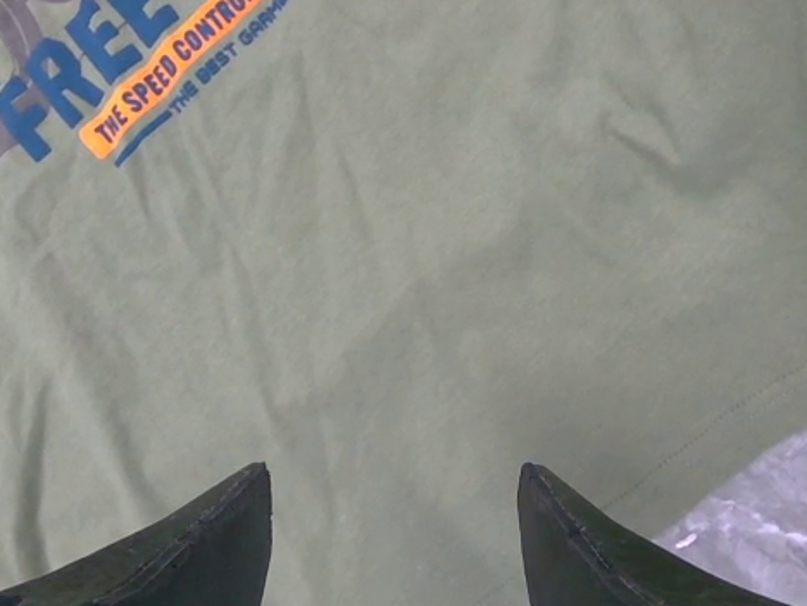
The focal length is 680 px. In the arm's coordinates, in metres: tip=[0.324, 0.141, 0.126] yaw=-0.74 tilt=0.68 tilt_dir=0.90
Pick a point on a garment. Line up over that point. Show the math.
Garment: pixel (425, 239)
Spot straight below the gripper: (424, 386)
Error right in the image ≈ 0.000 m
Error up in the image ≈ 0.054 m
Image right, in the arm's axes = (cos(yaw), sin(yaw)) = (cos(-0.74), sin(-0.74)) = (0.738, -0.674)
Image up, in the arm's axes = (-sin(yaw), cos(yaw)) = (0.674, 0.738)
Move = error right * image right + error up * image up = 0.000 * (0.738, -0.674) + 0.054 * (0.674, 0.738) = (0.036, 0.040) m
New position = tip + move = (0.324, 0.141) + (0.036, 0.040) = (0.360, 0.181) m
Length of the move = sqrt(0.036^2 + 0.040^2) = 0.054 m
Lined up before moving (within 0.02 m)? 0.054 >= 0.02, so no
